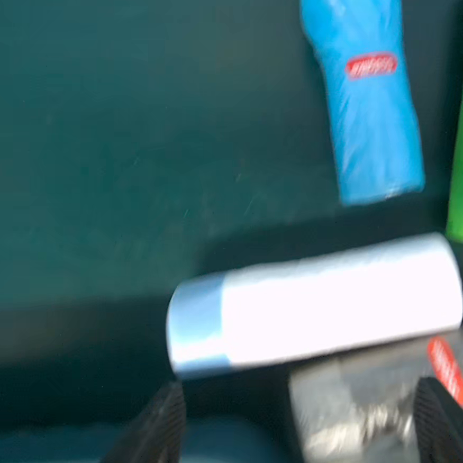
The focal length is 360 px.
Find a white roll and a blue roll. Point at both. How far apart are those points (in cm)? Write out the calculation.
White roll: pixel (268, 313), depth ≈ 18.0 cm
Blue roll: pixel (352, 18), depth ≈ 18.0 cm
Gap in the image plane ≈ 14.5 cm
Depth gap = 18.0 − 18.0 = 0.0 cm
Total distance = √(gap in the image plane² + depth gap²) = √(14.5² + 0.0²) = 14.5 cm
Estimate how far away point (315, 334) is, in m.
0.18
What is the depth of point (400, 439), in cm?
17.1
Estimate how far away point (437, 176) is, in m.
0.22
